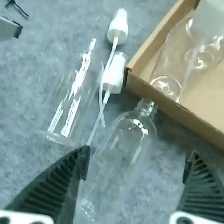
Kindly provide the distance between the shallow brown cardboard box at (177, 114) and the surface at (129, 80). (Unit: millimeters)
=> 54
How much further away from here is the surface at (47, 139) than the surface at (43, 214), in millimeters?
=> 128
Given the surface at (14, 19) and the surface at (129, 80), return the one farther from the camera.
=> surface at (14, 19)
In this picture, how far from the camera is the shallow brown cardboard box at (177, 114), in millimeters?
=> 191
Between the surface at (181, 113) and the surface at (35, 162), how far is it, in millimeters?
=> 142
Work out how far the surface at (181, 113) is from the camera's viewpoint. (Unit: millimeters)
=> 184
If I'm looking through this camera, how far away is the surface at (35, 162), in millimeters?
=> 198
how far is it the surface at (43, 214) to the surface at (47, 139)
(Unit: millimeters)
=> 134
